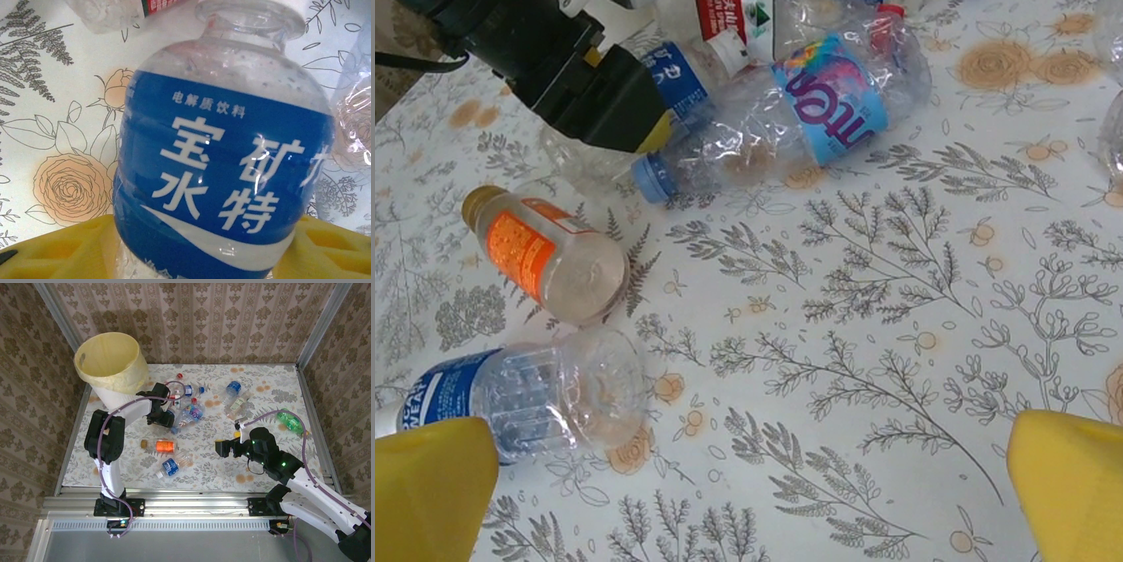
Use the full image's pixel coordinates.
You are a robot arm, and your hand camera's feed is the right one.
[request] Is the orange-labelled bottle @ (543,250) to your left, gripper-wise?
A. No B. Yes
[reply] B. Yes
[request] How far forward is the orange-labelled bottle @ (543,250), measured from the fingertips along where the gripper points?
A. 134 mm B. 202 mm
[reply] B. 202 mm
